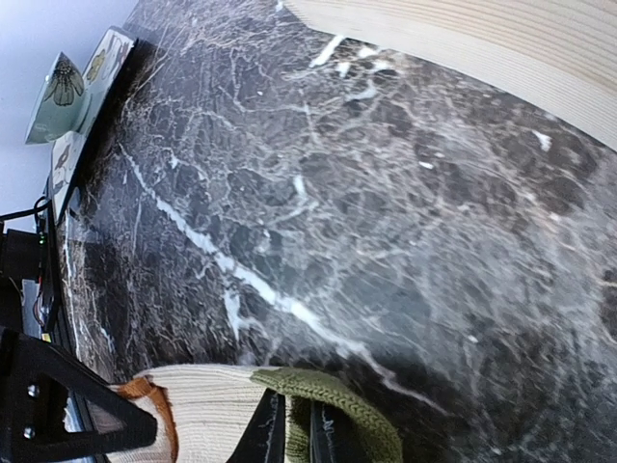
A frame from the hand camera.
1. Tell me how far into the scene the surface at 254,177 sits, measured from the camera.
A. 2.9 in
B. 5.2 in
B. 5.2 in
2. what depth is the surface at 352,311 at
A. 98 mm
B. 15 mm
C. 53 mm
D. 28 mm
A. 98 mm
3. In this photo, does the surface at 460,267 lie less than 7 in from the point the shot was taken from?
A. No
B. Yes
B. Yes
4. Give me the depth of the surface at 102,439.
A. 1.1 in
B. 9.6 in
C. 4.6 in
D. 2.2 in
C. 4.6 in
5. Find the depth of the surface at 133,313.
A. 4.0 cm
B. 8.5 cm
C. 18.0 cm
C. 18.0 cm
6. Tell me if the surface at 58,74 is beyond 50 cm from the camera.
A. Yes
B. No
B. No
